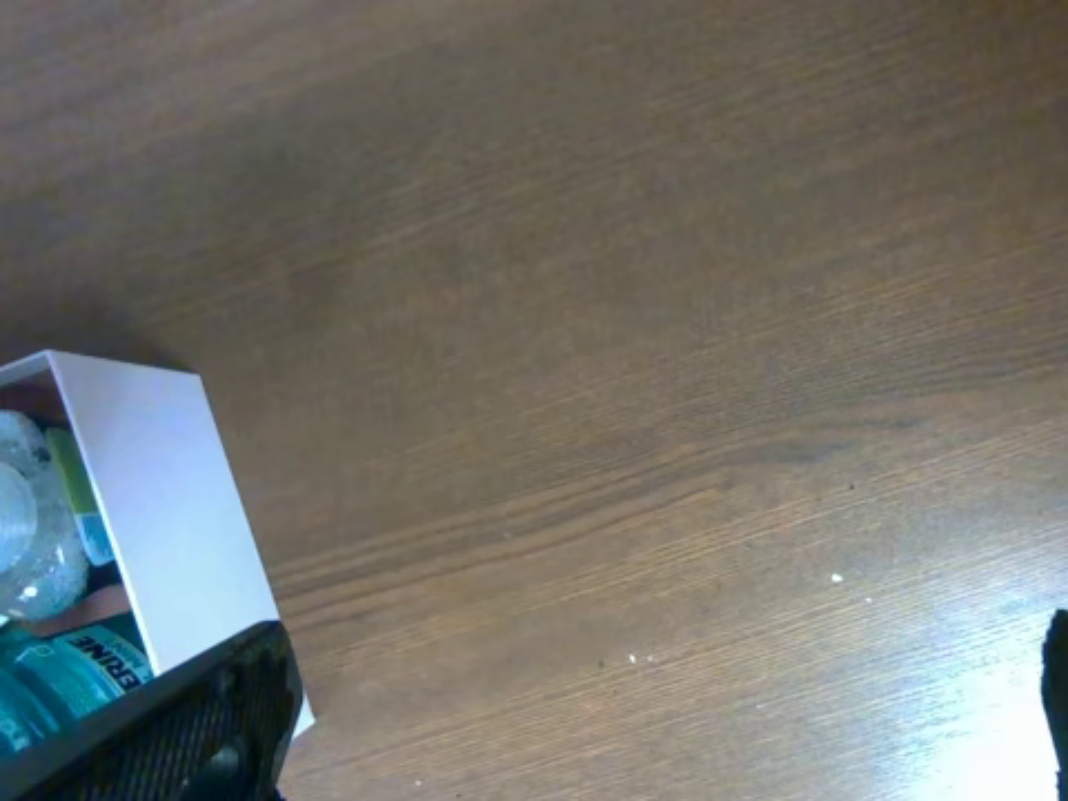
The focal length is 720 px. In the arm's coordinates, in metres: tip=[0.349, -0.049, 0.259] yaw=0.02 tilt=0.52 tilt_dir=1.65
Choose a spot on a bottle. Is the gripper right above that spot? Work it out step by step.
Bottle: at (10, 537)
Where the gripper would land: (662, 518)
Gap right in the image ≈ -0.232 m
Gap up in the image ≈ -0.002 m
Image right, in the arm's axes = (cos(yaw), sin(yaw)) = (cos(0.02), sin(0.02)) = (1.000, 0.020)
Image up, in the arm's axes = (-sin(yaw), cos(yaw)) = (-0.020, 1.000)
Move = gap right * image right + gap up * image up = -0.232 * (1.000, 0.020) + (-0.002) * (-0.020, 1.000) = (-0.232, -0.007) m
Target = tip + move = (0.349, -0.049) + (-0.232, -0.007) = (0.117, -0.056) m
Length of the move = sqrt((-0.232)^2 + (-0.007)^2) = 0.232 m
Lined up (within 0.02 m)? 0.232 >= 0.02, so no
